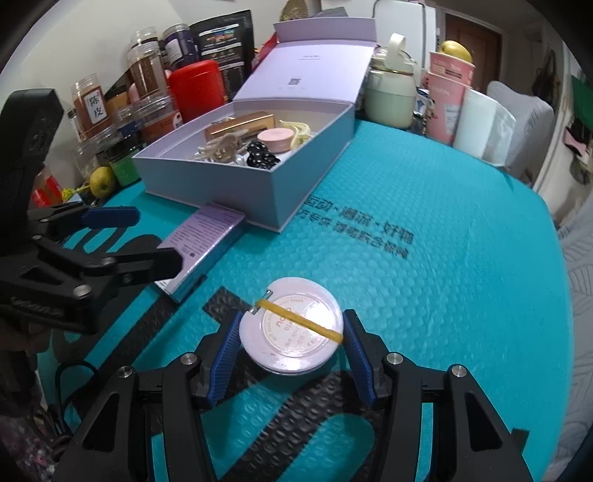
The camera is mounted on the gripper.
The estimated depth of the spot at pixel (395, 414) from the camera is 5 centimetres.
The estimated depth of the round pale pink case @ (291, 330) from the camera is 11 centimetres.
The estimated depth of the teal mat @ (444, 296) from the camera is 14 centimetres.
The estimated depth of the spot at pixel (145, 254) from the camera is 10 centimetres.
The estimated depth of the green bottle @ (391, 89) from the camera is 29 centimetres.
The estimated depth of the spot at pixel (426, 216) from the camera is 19 centimetres.
